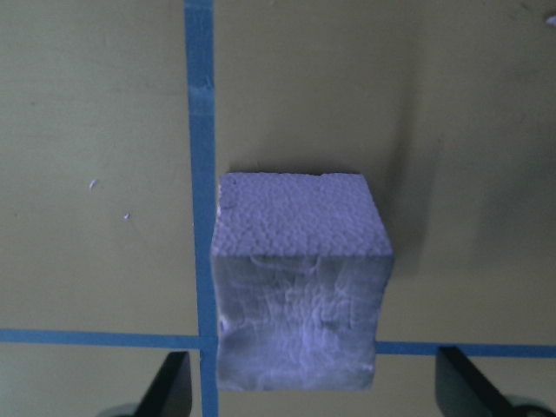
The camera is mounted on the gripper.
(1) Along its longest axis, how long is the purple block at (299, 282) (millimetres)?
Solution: Approximately 82 mm.
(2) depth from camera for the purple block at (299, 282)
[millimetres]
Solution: Approximately 128 mm.
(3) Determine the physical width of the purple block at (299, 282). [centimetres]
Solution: Approximately 5.5 cm.
